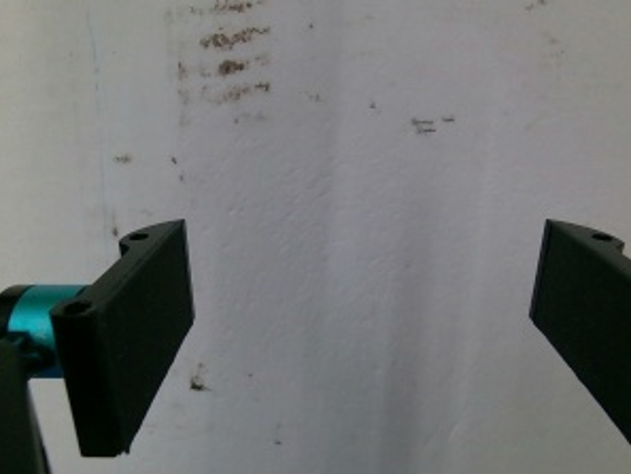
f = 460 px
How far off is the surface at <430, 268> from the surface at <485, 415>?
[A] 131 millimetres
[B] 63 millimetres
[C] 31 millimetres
B
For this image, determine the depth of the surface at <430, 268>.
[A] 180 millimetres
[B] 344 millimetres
A
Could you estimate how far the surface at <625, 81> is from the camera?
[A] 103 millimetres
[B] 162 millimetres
B
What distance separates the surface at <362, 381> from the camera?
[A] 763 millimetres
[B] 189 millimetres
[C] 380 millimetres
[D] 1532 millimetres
B
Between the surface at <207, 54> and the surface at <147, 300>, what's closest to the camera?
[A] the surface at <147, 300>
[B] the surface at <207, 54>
A
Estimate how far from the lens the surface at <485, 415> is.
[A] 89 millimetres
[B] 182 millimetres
B
